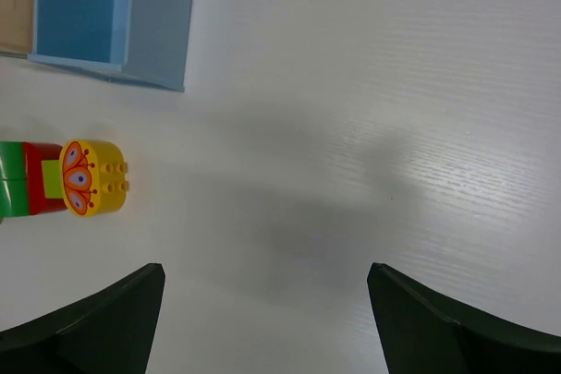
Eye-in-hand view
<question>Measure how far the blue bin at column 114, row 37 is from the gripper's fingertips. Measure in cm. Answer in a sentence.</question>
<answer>The Euclidean distance from the gripper fingertips to the blue bin is 25.6 cm.</answer>
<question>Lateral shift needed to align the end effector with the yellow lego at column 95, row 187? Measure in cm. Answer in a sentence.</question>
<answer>Measured left/right from the fingertips, the yellow lego at column 95, row 187 sits 13.6 cm to the left.</answer>
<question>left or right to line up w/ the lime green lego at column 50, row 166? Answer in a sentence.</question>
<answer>To reach the lime green lego at column 50, row 166, the hand has to go left.</answer>
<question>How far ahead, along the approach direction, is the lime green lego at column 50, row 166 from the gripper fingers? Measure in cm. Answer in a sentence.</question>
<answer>The forward offset of the lime green lego at column 50, row 166 from the gripper's fingertips along the approach axis is 15.0 cm.</answer>
